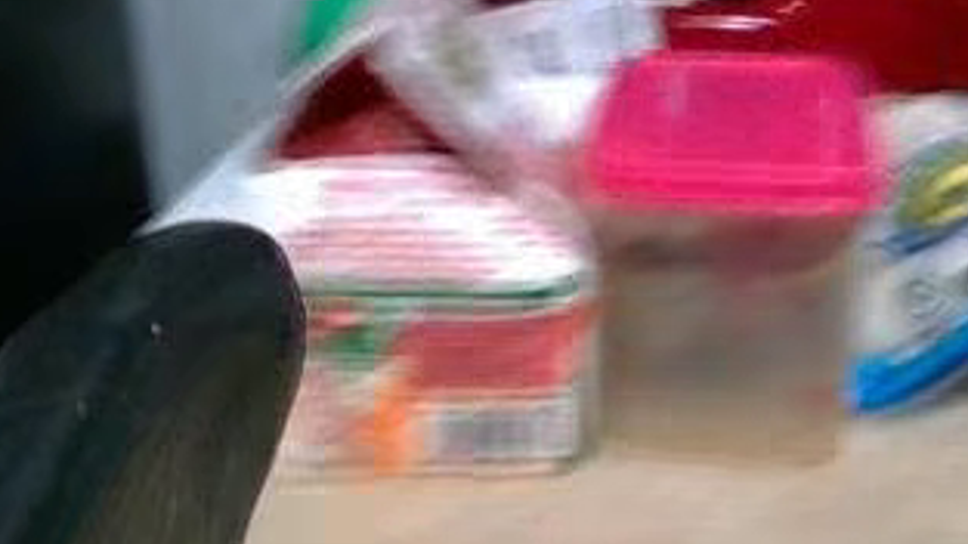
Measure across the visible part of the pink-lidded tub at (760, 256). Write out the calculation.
True size ~ 5.2 cm
Edge pixels: (601, 256), (852, 256)
Size in pixels = 852 - 601 = 251 px
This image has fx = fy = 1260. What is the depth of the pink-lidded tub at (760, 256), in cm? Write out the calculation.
Distance from the camera = focal length * true size / size in pixels = 1260 * 5.2 / 251 = 26.1 cm
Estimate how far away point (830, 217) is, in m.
0.25
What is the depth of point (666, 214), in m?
0.26
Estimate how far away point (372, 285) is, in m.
0.25
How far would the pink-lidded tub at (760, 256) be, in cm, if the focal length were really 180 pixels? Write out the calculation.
Distance from the camera = focal length * true size / size in pixels = 180 * 5.2 / 251 = 3.7 cm
